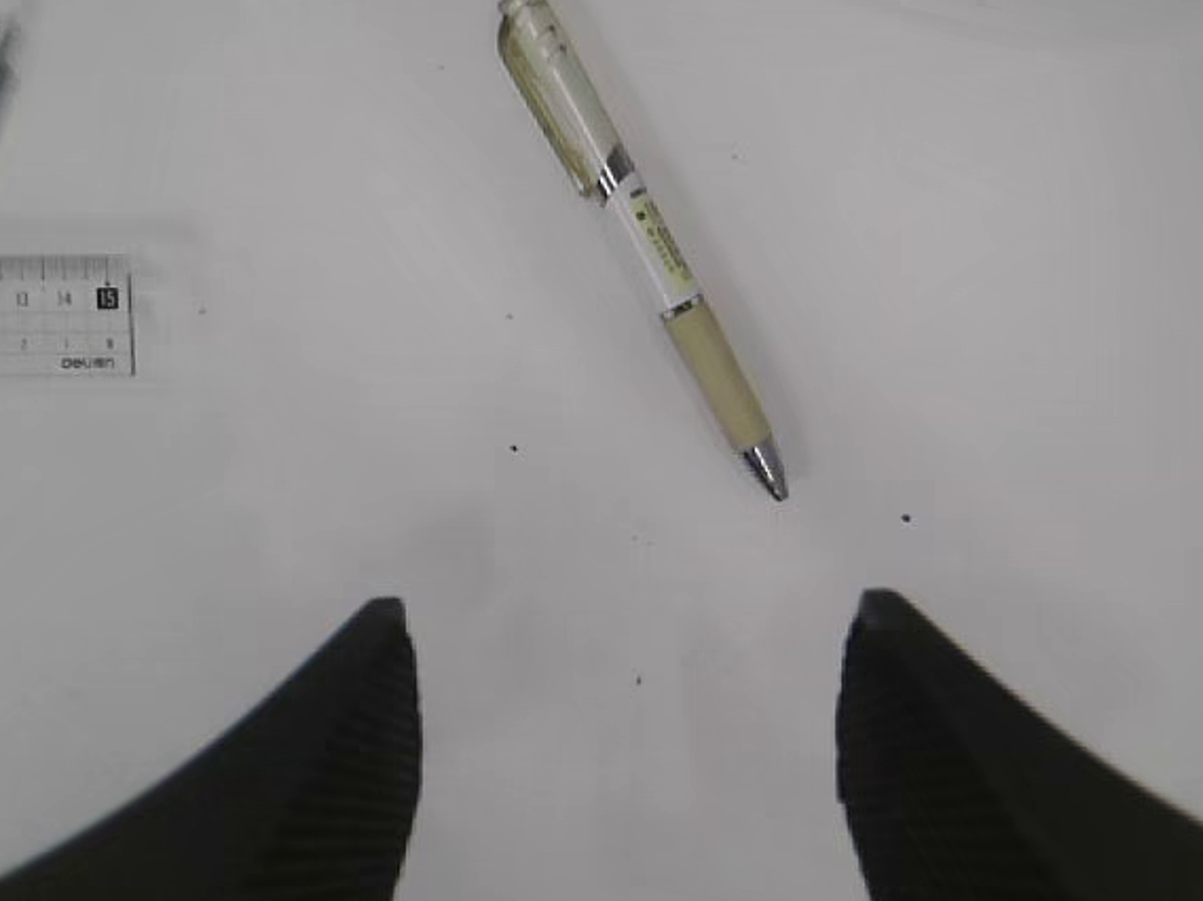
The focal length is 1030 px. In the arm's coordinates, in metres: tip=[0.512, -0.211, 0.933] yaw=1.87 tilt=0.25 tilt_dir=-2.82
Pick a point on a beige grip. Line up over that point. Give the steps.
Beige grip: at (698, 335)
Spot straight below the gripper: (616, 408)
Error right in the picture ≈ 0.019 m
Error up in the picture ≈ 0.019 m
Picture right, in the arm's axes = (cos(yaw), sin(yaw)) = (cos(1.87), sin(1.87)) = (-0.295, 0.956)
Picture up, in the arm's axes = (-sin(yaw), cos(yaw)) = (-0.956, -0.295)
Move = error right · picture right + error up · picture up = 0.019 · (-0.295, 0.956) + 0.019 · (-0.956, -0.295) = (-0.024, 0.013) m
Target = tip + move = (0.512, -0.211) + (-0.024, 0.013) = (0.488, -0.198) m
Length of the move = √((-0.024)² + 0.013²) = 0.027 m
Lined up to begin with (within 0.02 m)? 0.027 ≥ 0.02, so no
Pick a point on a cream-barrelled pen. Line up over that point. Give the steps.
Cream-barrelled pen: at (542, 64)
Spot straight below the gripper: (616, 408)
Error right in the picture ≈ -0.017 m
Error up in the picture ≈ 0.083 m
Picture right, in the arm's axes = (cos(yaw), sin(yaw)) = (cos(1.87), sin(1.87)) = (-0.295, 0.956)
Picture up, in the arm's axes = (-sin(yaw), cos(yaw)) = (-0.956, -0.295)
Move = error right · picture right + error up · picture up = -0.017 · (-0.295, 0.956) + 0.083 · (-0.956, -0.295) = (-0.074, -0.041) m
Target = tip + move = (0.512, -0.211) + (-0.074, -0.041) = (0.438, -0.252) m
Length of the move = √((-0.074)² + (-0.041)²) = 0.085 m
Lined up to begin with (within 0.02 m)? 0.085 ≥ 0.02, so no
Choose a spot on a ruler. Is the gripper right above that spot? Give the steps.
Ruler: at (30, 314)
Spot straight below the gripper: (616, 408)
Error right in the picture ≈ -0.143 m
Error up in the picture ≈ 0.023 m
Picture right, in the arm's axes = (cos(yaw), sin(yaw)) = (cos(1.87), sin(1.87)) = (-0.295, 0.956)
Picture up, in the arm's axes = (-sin(yaw), cos(yaw)) = (-0.956, -0.295)
Move = error right · picture right + error up · picture up = -0.143 · (-0.295, 0.956) + 0.023 · (-0.956, -0.295) = (0.020, -0.143) m
Target = tip + move = (0.512, -0.211) + (0.020, -0.143) = (0.532, -0.354) m
Length of the move = √(0.020² + (-0.143)²) = 0.144 m
Lined up (within 0.02 m)? 0.144 ≥ 0.02, so no
